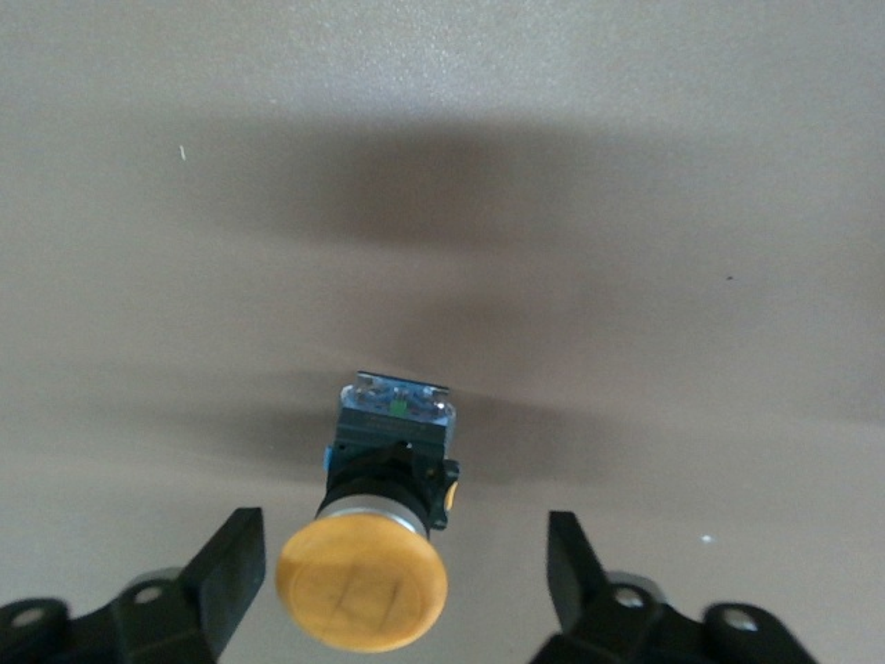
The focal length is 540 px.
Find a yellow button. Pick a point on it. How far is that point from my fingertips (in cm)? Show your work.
Where the fingertips would meet: at (410, 529), depth ≈ 16.4 cm
Yellow button: at (361, 581), depth ≈ 11.4 cm
Forward = object depth - fingertip depth = 11.4 - 16.4 = -5.0 cm
Right of the fingertips ≈ -0.7 cm
Down from the fingertips ≈ -0.7 cm
Distance = sqrt(forward^2 + right^2 + down^2) = sqrt((-5.0)^2 + (-0.7)^2 + (-0.7)^2) = 5.1 cm
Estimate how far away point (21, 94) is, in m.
0.15
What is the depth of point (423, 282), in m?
0.17
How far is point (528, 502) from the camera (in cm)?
20.2
